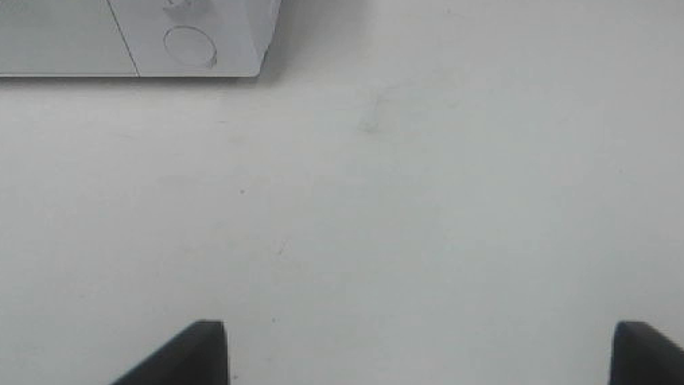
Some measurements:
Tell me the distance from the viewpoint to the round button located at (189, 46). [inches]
19.5 inches.
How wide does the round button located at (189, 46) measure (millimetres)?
35 millimetres.
